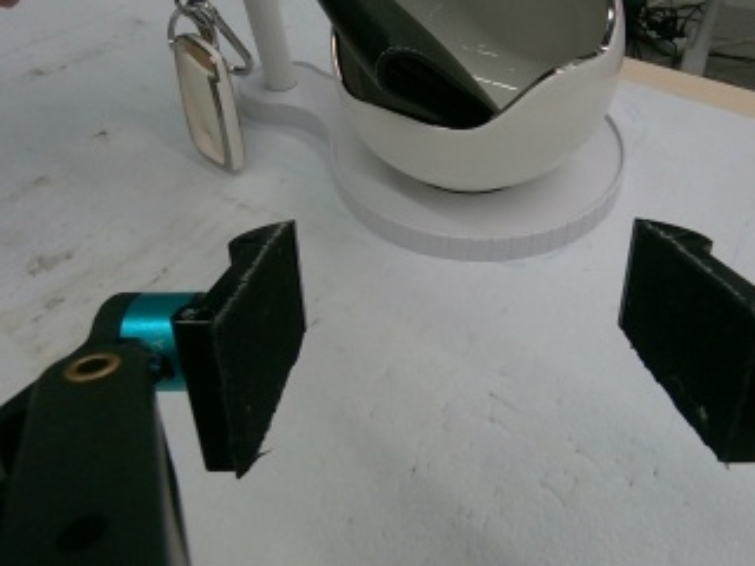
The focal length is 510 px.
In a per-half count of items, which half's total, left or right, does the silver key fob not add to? Right.
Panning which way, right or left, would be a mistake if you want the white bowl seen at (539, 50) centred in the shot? Left.
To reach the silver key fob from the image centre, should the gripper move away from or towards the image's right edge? Away from.
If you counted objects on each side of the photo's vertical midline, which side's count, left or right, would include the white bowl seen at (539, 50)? Right.
